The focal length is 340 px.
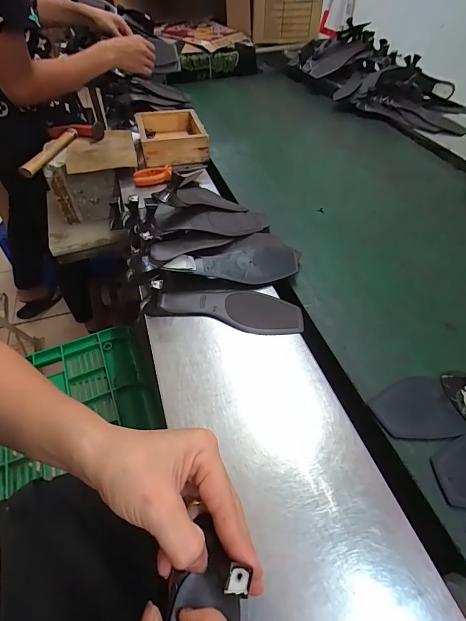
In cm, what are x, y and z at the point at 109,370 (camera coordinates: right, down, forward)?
(-25.9, 12.6, 72.0)

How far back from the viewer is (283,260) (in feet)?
1.83

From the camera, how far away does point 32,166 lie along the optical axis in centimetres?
72.2

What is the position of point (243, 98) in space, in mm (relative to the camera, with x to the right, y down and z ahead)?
(46, -903, 1457)

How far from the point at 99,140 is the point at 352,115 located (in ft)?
2.58

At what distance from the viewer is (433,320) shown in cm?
51.1

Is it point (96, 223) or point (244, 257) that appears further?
point (96, 223)

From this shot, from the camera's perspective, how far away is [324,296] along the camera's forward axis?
549 millimetres

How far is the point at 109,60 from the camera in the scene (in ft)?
2.84

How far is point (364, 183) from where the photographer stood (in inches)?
30.96

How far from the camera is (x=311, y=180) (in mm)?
811

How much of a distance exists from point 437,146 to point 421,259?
505 millimetres

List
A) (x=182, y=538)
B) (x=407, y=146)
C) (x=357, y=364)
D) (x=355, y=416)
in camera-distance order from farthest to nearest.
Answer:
(x=407, y=146)
(x=357, y=364)
(x=355, y=416)
(x=182, y=538)

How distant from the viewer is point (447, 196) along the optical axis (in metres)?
0.77

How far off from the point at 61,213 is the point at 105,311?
0.74 meters

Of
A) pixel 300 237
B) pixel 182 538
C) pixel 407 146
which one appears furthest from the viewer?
pixel 407 146

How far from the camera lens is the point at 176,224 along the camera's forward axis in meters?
0.54

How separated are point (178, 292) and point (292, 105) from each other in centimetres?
112.1

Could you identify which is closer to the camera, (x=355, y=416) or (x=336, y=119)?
(x=355, y=416)

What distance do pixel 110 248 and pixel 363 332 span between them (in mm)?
624

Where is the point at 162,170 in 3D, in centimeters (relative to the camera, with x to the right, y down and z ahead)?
(-15.4, -30.6, 75.0)

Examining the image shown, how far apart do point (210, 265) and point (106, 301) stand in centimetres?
111.8

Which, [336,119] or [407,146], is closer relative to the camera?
[407,146]
